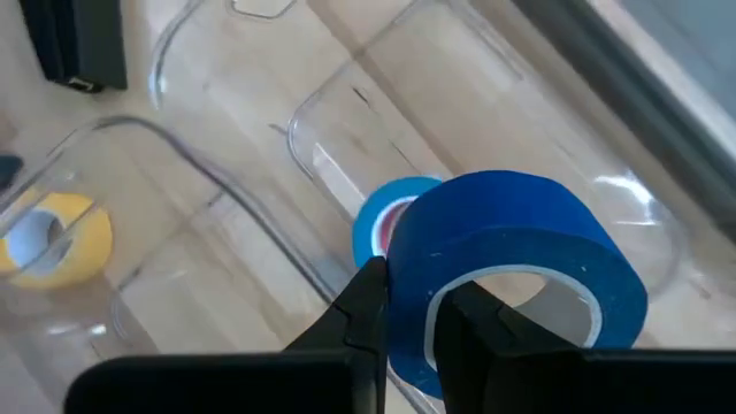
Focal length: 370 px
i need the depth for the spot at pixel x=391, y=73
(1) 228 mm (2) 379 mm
1
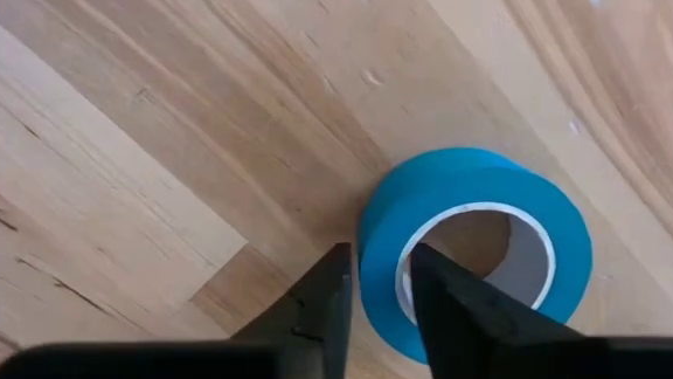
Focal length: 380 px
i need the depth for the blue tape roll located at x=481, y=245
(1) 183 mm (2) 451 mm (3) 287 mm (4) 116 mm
4
